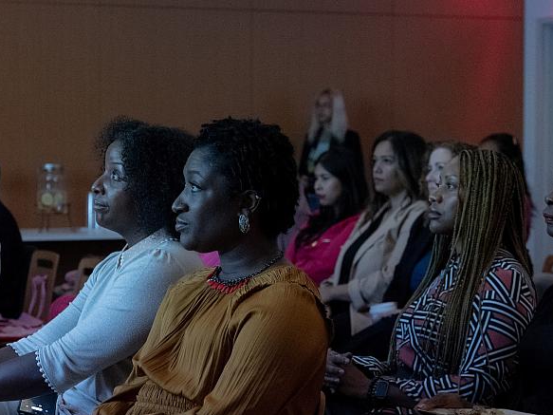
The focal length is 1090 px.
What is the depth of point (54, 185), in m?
7.648
